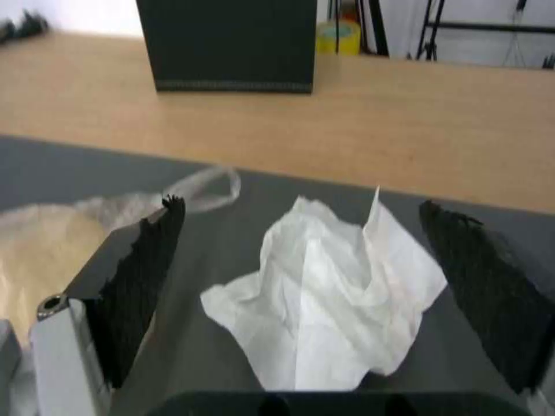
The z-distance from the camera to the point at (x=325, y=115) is 322 mm.
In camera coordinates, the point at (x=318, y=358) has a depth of 145 mm.
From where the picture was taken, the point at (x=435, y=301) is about 183 mm away.
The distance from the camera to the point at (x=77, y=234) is 142 mm.
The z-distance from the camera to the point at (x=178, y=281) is 188 mm.
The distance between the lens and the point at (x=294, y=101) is 341 mm.
